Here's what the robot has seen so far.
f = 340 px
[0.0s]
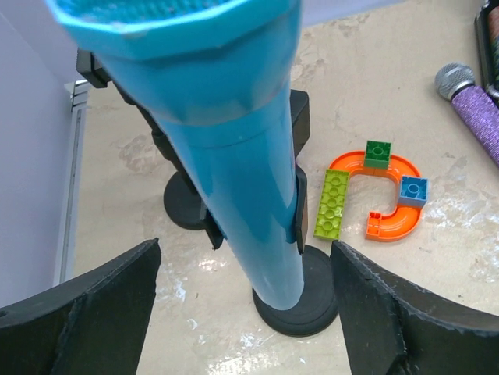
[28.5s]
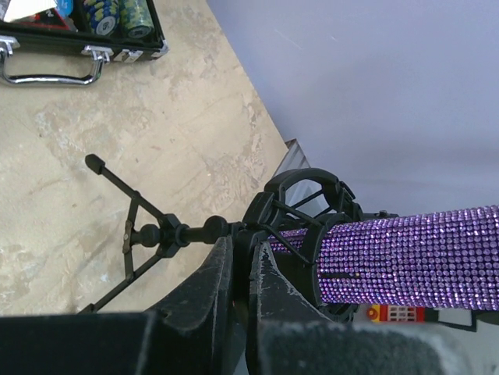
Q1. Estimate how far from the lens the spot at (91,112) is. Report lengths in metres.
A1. Looks like 0.393 m.

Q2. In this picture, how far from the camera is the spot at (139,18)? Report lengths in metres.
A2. The camera is 0.413 m from the spot at (139,18).

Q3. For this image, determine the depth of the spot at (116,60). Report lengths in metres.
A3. The camera is 0.410 m from the spot at (116,60).

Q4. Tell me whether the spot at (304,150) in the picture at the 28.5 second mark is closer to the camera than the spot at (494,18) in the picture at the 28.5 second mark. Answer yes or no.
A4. no

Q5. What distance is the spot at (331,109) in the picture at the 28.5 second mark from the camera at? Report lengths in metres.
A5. 0.659 m, roughly.

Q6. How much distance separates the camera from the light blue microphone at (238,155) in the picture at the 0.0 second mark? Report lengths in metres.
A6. That's 0.082 m.

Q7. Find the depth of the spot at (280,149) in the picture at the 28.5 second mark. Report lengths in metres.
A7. It's about 0.697 m away.

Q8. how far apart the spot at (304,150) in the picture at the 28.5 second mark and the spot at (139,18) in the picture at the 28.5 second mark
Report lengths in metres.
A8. I get 0.444 m.

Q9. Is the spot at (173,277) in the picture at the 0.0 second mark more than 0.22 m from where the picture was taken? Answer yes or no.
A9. yes

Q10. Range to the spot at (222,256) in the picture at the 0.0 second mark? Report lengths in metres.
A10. It's roughly 0.449 m from the lens.

